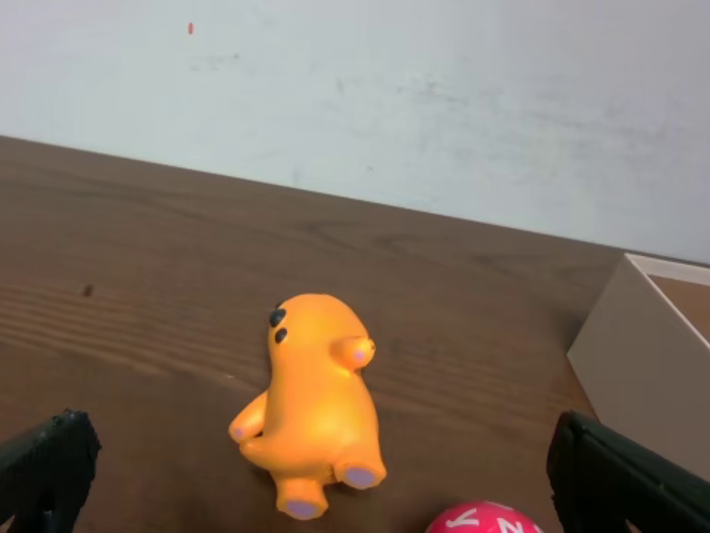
Depth estimate for pixel (200, 157), please. Answer in a sentence.
Answer: Along the camera's viewing axis, pixel (200, 157) is 59.6 centimeters out.
i need the depth for pixel (2, 182)
Answer in a sentence.
Answer: In this image, the depth of pixel (2, 182) is roughly 48.1 centimeters.
Which is more close to camera, pixel (555, 179) or pixel (376, 324)? Answer in a sentence.
Answer: Of pixel (555, 179) and pixel (376, 324), nearest the camera position is pixel (376, 324).
Between pixel (654, 326) and pixel (518, 394), how much farther out is the latter? Answer in a sentence.
Answer: The difference in camera distance, pixel (518, 394) minus pixel (654, 326), is 4.9 centimeters.
Along the viewing direction, how far away is pixel (8, 250)? Answer in a sentence.
Answer: The z-distance from the camera to pixel (8, 250) is 38.6 centimeters.
Pixel (654, 326) is how far from pixel (518, 394)? Answer in a sentence.
Answer: The distance from pixel (518, 394) to pixel (654, 326) is 10.2 centimeters.
Work out how far pixel (2, 182) is from pixel (555, 179). Answer in a sentence.
Answer: The straight-line distance between pixel (2, 182) and pixel (555, 179) is 63.1 centimeters.
